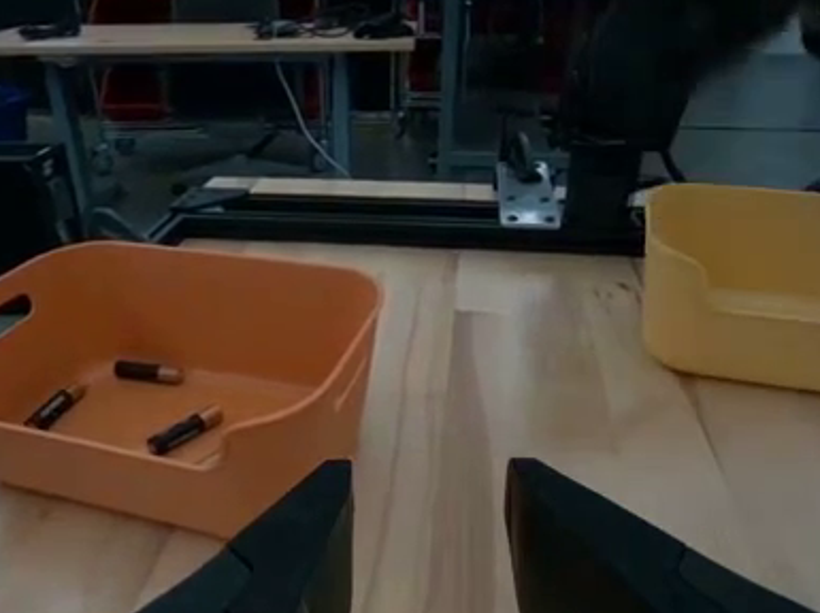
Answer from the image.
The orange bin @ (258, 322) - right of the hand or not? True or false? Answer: False
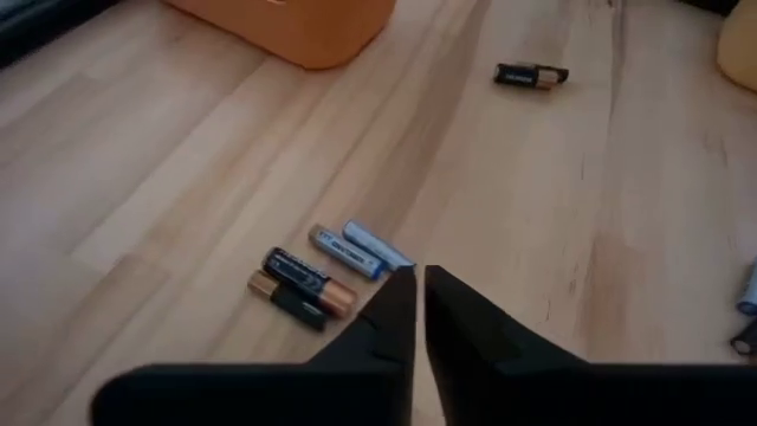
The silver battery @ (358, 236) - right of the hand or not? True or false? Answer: False
